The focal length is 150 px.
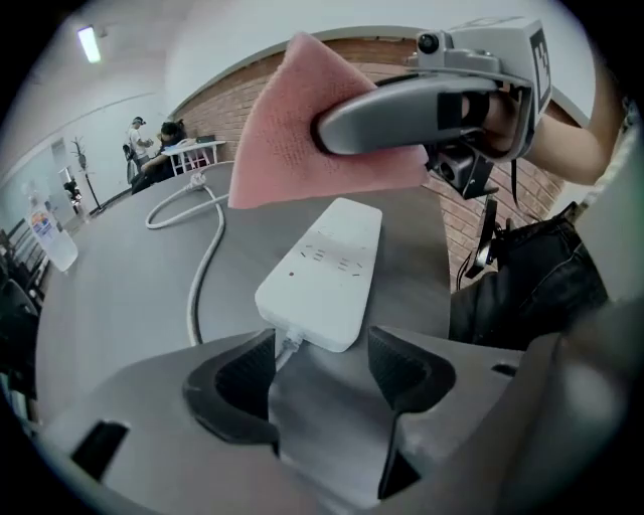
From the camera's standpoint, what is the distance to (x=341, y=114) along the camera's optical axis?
0.066 m

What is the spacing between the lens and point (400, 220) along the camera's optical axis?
0.291m

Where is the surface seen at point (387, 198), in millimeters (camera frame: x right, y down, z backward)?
(171, -151, -371)

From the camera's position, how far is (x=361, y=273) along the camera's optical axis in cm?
14.0

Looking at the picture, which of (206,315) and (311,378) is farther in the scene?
(206,315)

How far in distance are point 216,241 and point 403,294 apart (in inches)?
9.60

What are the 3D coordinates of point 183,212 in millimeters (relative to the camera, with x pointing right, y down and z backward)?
(-247, -76, -208)

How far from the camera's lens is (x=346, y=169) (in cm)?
10.1

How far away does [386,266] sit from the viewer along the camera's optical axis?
192 mm

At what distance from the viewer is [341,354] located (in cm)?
11.1

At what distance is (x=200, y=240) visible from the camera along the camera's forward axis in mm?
182

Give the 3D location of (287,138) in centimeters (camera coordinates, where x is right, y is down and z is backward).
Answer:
(-2.2, -7.3, -7.9)

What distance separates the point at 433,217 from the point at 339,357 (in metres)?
0.399

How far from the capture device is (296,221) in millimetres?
239

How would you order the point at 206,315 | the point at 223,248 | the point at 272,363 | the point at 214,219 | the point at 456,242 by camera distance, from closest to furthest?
1. the point at 272,363
2. the point at 206,315
3. the point at 223,248
4. the point at 214,219
5. the point at 456,242

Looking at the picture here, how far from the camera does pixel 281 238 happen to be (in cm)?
20.5

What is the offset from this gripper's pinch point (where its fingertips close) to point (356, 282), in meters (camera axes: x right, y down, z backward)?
(0.022, -0.030, -0.022)

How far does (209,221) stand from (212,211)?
0.034 m

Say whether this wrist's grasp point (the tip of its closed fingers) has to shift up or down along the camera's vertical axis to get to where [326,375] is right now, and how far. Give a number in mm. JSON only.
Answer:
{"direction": "down", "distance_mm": 38}

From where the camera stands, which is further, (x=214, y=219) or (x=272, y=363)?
(x=214, y=219)

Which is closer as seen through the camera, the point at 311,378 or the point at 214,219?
the point at 311,378

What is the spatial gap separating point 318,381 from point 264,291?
0.081m

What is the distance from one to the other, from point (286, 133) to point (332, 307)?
12.3 centimetres

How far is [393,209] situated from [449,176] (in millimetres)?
212

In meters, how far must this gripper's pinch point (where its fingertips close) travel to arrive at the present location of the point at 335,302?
0.018

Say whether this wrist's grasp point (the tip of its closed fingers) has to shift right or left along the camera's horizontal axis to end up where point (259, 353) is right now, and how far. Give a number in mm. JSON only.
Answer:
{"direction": "left", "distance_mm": 33}

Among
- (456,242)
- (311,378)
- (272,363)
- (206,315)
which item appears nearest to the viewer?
(272,363)
